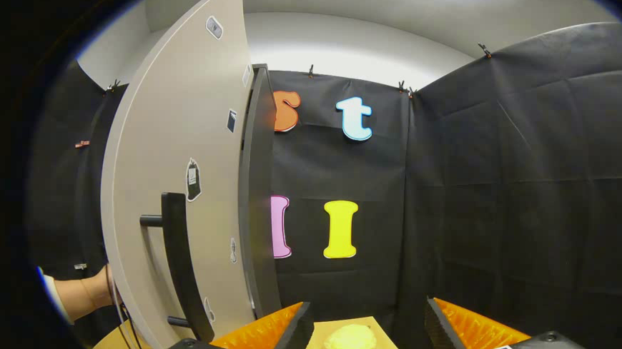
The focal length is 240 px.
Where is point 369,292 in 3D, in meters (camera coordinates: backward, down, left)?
(-0.975, 0.661, -0.267)

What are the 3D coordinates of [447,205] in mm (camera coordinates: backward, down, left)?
(-736, 122, -499)

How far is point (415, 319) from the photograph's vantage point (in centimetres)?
80.4

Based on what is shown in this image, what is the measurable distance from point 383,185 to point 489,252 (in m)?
0.582

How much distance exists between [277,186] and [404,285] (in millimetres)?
801

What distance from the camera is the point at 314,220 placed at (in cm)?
97.1

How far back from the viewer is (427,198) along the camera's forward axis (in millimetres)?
853

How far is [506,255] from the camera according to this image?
0.447m

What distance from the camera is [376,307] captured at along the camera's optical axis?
0.968 meters

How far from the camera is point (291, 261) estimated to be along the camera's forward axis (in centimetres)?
94.3

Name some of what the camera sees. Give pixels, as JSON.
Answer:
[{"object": "cabinet door", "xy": [183, 153]}]

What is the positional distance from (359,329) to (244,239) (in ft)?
1.643

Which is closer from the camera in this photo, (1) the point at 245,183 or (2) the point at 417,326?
(1) the point at 245,183

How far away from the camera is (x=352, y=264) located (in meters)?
0.979

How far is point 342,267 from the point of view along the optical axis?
971 mm

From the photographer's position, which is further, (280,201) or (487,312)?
(280,201)

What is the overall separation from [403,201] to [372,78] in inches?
29.09

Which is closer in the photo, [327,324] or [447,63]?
[327,324]
